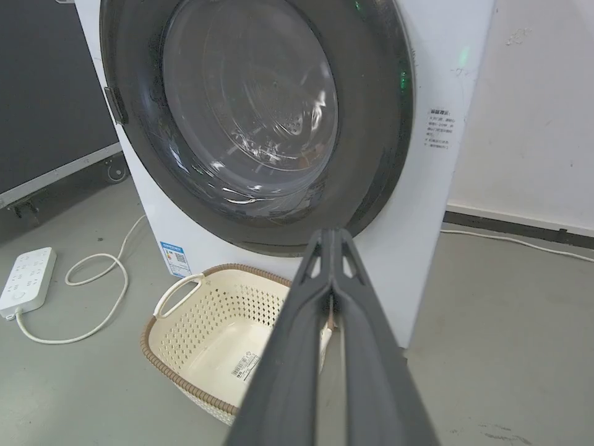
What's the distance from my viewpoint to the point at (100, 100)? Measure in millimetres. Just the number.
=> 1184
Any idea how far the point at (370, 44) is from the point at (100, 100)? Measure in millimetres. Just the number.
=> 1228
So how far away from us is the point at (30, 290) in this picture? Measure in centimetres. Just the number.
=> 82
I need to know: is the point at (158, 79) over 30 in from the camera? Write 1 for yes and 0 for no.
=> 0
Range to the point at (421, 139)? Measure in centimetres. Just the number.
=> 37
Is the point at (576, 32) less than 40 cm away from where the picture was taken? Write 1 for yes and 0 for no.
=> 0
